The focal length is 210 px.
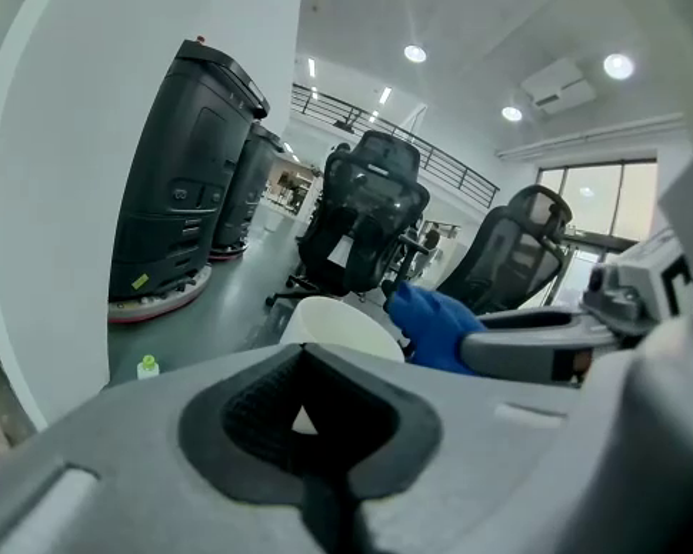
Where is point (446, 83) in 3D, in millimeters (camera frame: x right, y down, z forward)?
(2748, -4595, 3981)

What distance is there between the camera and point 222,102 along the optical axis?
50.3 centimetres

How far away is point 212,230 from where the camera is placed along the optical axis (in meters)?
0.90

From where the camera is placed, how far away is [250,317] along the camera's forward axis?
1096mm

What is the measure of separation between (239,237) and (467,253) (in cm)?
152.3

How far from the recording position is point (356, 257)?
1.12 metres

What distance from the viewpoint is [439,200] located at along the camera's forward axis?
5.75 metres

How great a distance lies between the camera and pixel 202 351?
73.5 centimetres

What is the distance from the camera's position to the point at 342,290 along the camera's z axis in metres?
1.19

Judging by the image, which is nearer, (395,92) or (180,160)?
(180,160)

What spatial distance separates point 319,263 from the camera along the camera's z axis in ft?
3.75

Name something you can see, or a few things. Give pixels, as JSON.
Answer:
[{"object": "white round mug", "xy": [339, 321]}]

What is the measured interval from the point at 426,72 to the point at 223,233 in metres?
6.05

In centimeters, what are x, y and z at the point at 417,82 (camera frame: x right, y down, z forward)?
(205.9, -475.7, 412.8)

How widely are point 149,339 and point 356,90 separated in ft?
21.97

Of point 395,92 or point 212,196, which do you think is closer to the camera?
point 212,196

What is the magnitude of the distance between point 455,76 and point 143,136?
647.8 centimetres

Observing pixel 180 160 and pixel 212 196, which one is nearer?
pixel 180 160
